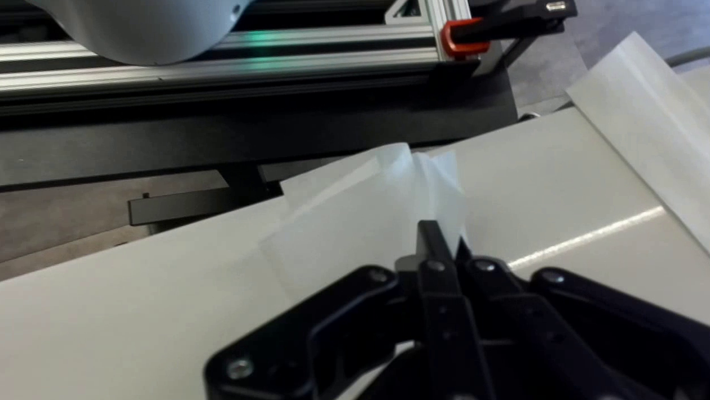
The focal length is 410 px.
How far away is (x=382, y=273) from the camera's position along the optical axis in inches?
4.76

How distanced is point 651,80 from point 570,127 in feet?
0.24

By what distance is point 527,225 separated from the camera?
257 mm

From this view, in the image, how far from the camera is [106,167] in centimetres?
32.5

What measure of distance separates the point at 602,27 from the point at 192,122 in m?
1.47

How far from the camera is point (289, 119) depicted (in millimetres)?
351

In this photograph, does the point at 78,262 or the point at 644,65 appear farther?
the point at 644,65

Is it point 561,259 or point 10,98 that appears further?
point 10,98

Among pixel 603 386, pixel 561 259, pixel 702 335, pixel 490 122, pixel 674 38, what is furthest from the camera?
pixel 674 38

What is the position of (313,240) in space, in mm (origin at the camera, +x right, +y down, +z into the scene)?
(-22, 22, 224)

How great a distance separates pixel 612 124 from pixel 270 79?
0.813ft

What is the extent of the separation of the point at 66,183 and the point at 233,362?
316 millimetres

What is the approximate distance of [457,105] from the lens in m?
0.37

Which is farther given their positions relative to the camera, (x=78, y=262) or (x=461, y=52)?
(x=461, y=52)

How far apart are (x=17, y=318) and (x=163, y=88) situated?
0.18m

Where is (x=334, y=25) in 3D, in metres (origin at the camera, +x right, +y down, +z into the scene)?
(-0.018, -0.154, 0.367)

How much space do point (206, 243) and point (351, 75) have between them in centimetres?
18.3

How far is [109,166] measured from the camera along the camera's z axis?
12.80 inches

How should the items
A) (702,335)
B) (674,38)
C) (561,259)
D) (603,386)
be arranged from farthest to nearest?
(674,38), (561,259), (702,335), (603,386)

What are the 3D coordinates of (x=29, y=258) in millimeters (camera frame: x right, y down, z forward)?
(-752, 135, 966)

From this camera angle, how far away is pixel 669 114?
0.28 m

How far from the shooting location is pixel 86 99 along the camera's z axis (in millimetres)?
319

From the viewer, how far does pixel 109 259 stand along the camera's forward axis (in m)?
0.22
